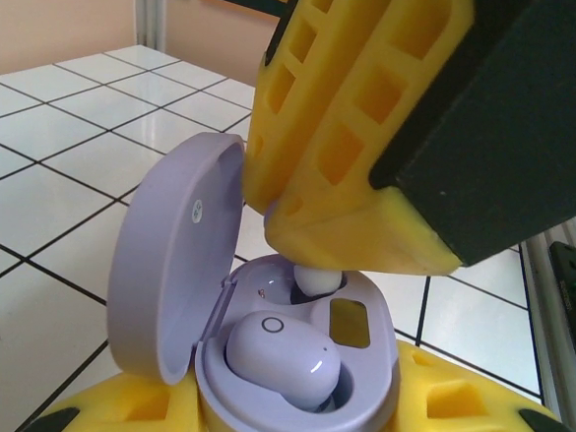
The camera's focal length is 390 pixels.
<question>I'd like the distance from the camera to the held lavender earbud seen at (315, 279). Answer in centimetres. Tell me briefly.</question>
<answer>It's roughly 9.1 centimeters from the lens.</answer>
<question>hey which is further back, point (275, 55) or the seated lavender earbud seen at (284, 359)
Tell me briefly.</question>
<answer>Probably point (275, 55).</answer>
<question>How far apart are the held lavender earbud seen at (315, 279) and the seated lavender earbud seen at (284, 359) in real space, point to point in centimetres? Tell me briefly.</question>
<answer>Approximately 2.8 centimeters.</answer>
